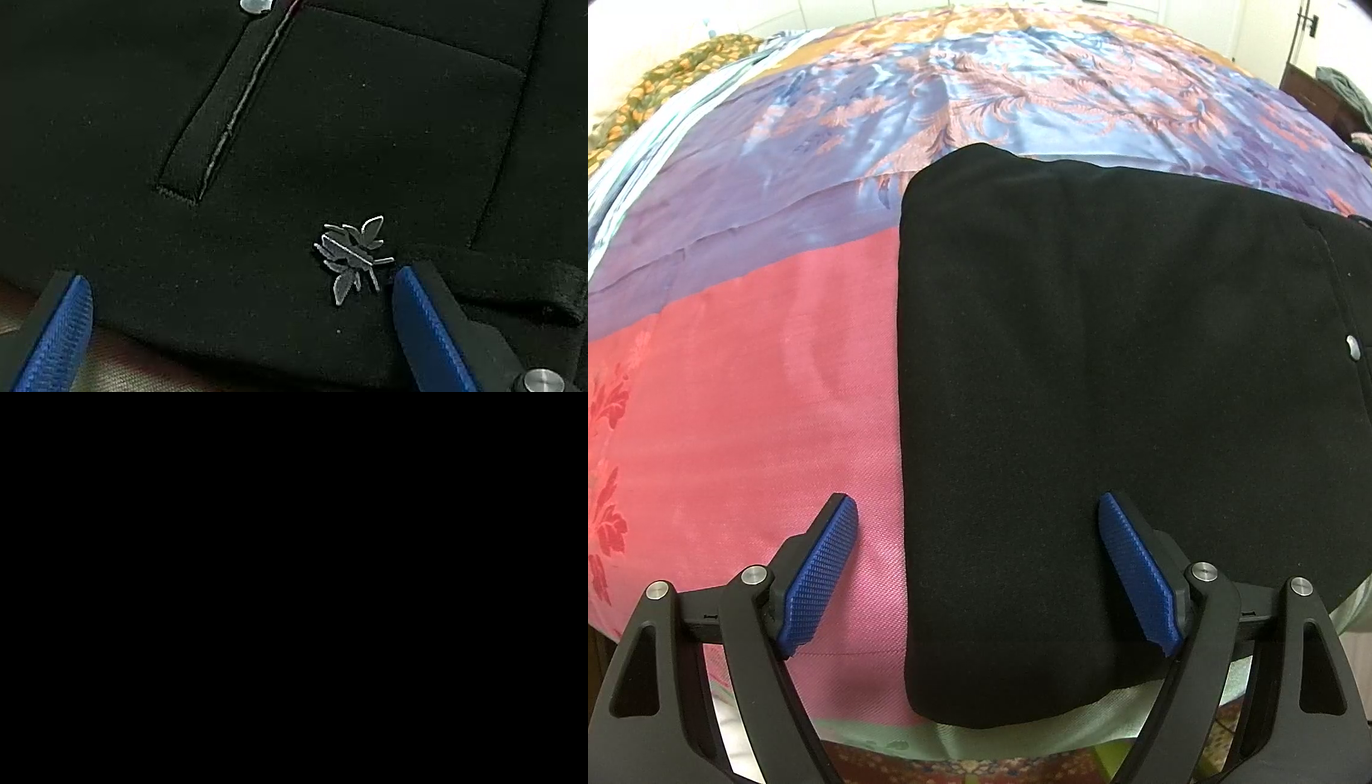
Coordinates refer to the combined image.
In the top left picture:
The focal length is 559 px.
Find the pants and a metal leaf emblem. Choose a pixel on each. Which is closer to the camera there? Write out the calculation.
Pants: at (275, 73), depth ≈ 13.9 cm
Metal leaf emblem: at (356, 245), depth ≈ 11.8 cm
Compare the depths: 11.8 < 13.9
Closer: metal leaf emblem
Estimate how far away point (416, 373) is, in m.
0.094
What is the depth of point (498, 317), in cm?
10.2
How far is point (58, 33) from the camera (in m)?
0.176
